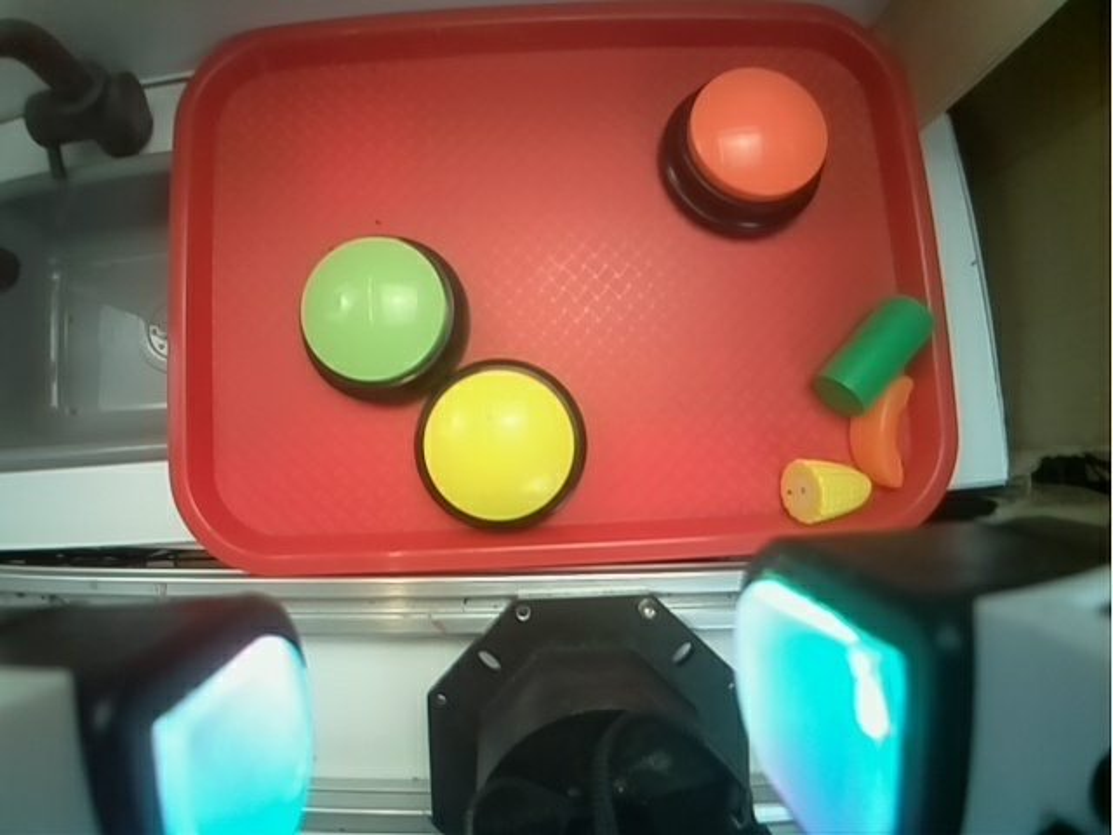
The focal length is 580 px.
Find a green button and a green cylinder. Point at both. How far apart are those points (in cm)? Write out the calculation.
Green button: pixel (378, 312), depth ≈ 27.7 cm
Green cylinder: pixel (873, 354), depth ≈ 27.8 cm
Gap in the image plane ≈ 24.5 cm
Depth gap = 27.8 − 27.7 = 0.1 cm
Distance = √(gap in the image plane² + depth gap²) = √(24.5² + 0.1²) = 24.5 cm
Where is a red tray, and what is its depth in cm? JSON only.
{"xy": [574, 209], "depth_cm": 31.0}
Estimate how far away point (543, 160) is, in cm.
31.1
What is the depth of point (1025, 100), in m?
0.28
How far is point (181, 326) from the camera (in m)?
0.30
